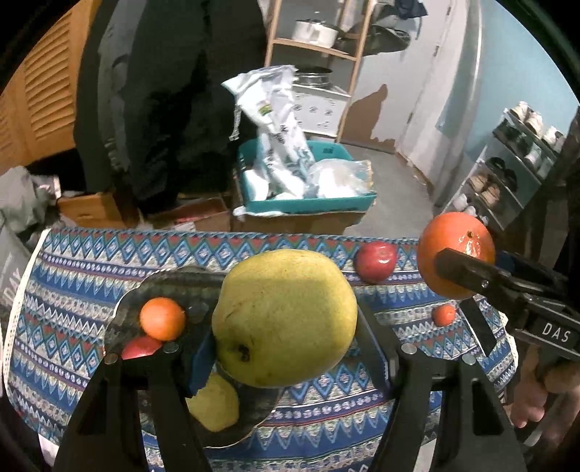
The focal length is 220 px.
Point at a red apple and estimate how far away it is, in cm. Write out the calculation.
Position in the image: (375, 261)
Edge pixels: (369, 284), (380, 240)
Size in pixels = √((380 - 369)² + (284 - 240)²) = 45 px
Physical size ≈ 7.7 cm
Depth = focal length × physical size / size in pixels = 220 × 7.7 / 45 = 37.6 cm
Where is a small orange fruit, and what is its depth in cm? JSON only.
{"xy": [444, 315], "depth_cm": 33.4}
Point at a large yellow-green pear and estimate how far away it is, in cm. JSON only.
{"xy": [286, 316], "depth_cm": 8.0}
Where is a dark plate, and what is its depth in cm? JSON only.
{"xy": [174, 287], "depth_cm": 30.4}
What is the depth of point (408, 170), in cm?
158.8
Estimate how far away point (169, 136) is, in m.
0.43
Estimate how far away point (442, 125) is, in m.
1.22
